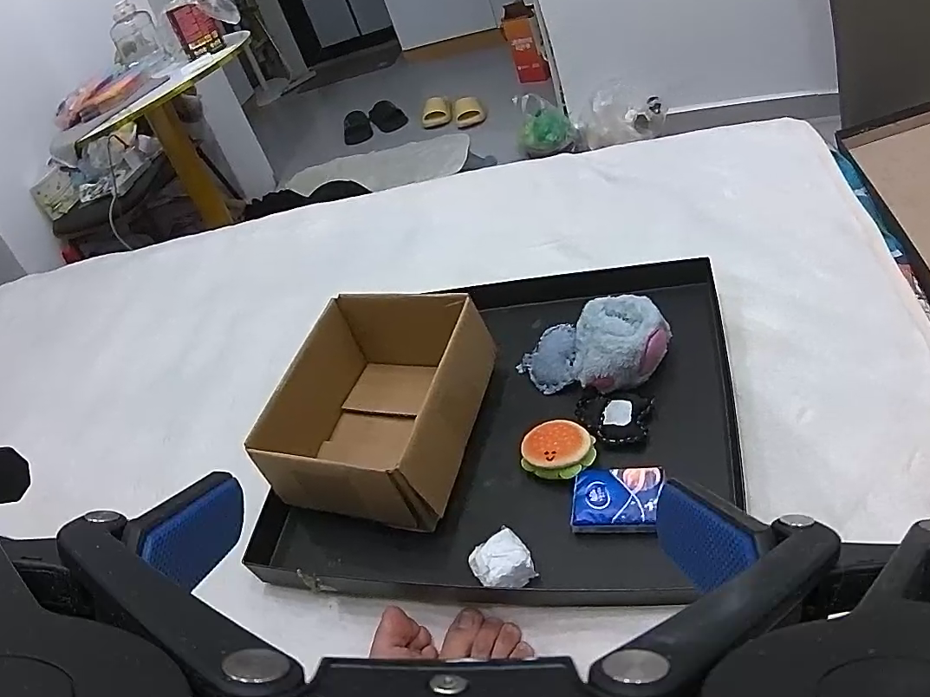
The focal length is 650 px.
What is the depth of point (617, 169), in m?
0.859
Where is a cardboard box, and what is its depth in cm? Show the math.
Position in the image: (365, 426)
Edges: (287, 369), (470, 431)
Size in pixels = √((470 − 287)² + (431 − 369)²) = 193 px
Actual size ≈ 17.7 cm
Depth = focal length × actual size ÷ size in pixels = 650 × 17.7 ÷ 193 = 59.6 cm
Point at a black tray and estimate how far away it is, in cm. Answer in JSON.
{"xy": [321, 552], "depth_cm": 52.2}
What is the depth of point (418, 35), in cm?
282.4
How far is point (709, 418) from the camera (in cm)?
51.1
